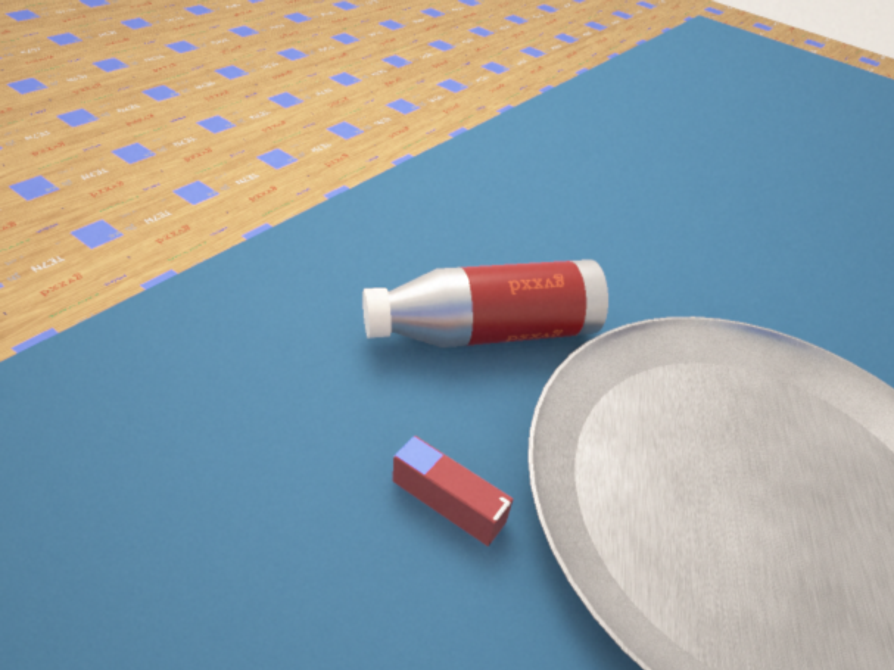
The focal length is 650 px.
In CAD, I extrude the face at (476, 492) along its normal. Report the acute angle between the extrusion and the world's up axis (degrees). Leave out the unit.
0
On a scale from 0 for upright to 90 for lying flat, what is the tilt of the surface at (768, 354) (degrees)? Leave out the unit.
63
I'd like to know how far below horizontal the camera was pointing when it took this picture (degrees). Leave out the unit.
43
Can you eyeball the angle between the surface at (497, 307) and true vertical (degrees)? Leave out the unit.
38
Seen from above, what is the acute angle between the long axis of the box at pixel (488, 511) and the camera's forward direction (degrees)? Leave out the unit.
59
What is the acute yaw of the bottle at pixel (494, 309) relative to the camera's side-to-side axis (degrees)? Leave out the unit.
13
